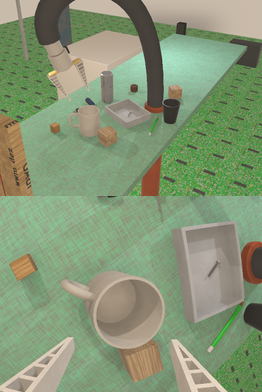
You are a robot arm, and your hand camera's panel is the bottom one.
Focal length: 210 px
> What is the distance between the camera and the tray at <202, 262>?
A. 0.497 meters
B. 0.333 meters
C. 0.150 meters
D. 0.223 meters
B
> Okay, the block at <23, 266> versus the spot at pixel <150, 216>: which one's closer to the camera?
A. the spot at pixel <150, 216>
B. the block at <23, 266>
B
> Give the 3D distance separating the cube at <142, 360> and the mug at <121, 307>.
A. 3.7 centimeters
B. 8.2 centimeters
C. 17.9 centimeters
B
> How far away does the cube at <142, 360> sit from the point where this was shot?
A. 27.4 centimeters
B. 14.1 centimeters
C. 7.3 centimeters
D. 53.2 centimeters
A
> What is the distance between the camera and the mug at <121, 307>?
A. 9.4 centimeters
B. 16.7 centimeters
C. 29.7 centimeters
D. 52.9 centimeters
C
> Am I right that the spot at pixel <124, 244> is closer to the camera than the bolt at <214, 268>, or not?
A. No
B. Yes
B
